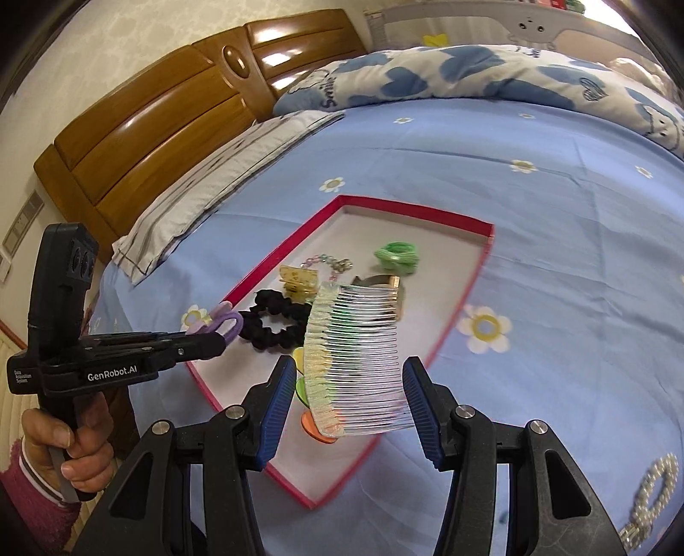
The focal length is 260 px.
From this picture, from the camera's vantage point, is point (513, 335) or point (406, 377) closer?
point (406, 377)

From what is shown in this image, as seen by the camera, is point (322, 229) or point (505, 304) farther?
point (322, 229)

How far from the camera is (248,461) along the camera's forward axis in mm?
61

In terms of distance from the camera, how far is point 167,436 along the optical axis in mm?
57

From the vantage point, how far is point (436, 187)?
1.098ft

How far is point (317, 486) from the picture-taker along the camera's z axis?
149 millimetres

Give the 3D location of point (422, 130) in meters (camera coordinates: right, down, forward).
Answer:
(0.161, -0.352, 0.473)

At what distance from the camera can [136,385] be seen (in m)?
0.26

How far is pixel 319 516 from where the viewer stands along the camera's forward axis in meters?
0.13

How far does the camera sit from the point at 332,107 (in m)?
0.75

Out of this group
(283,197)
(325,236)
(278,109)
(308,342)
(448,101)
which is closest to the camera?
(308,342)

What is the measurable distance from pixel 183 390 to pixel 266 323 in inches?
4.88

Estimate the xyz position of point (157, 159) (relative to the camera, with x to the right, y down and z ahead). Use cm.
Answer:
(-67.4, -47.5, 65.9)

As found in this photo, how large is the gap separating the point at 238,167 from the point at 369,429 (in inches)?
25.70

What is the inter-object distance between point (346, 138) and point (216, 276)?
0.45m

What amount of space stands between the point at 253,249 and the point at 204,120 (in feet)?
2.64

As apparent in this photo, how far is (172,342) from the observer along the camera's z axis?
148 mm
